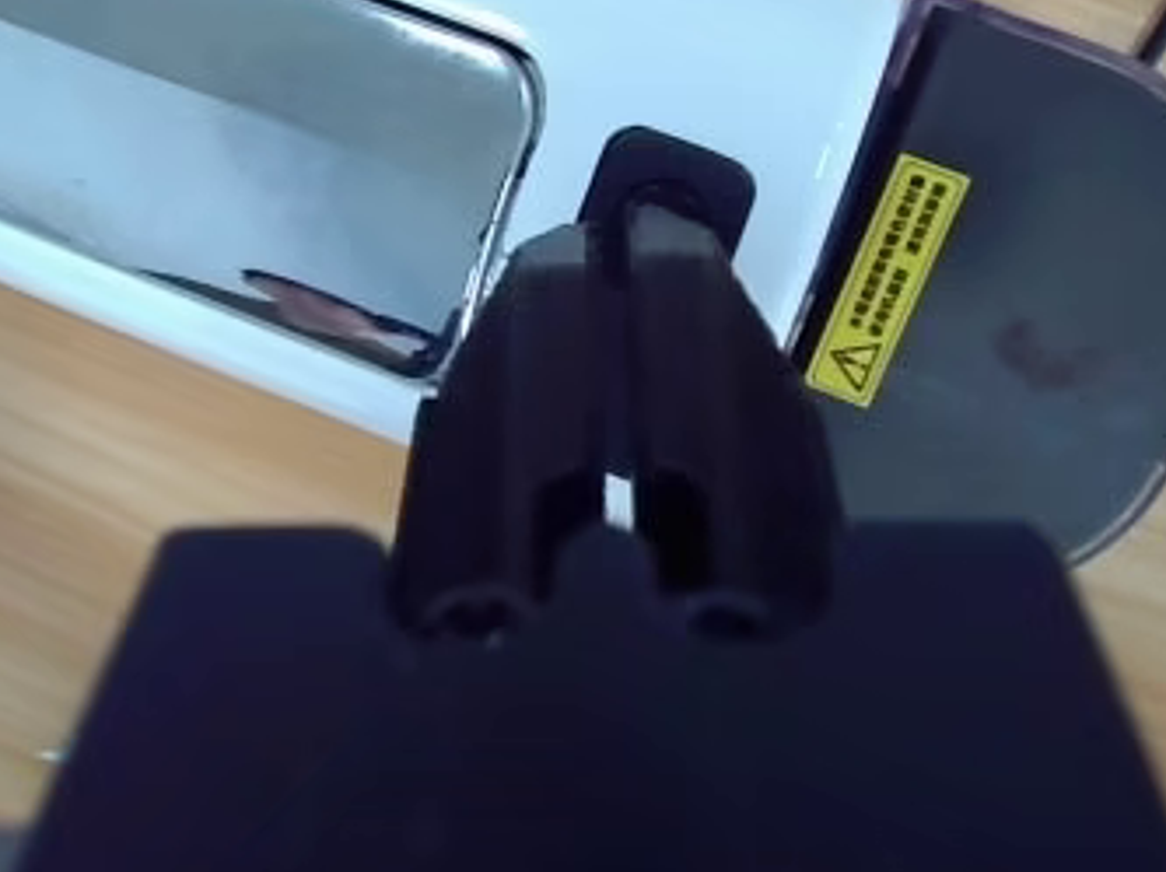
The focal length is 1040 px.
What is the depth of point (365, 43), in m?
0.14
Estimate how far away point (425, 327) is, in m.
0.14
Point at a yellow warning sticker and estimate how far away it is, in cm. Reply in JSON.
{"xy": [887, 281], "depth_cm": 18.2}
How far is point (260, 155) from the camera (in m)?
0.14
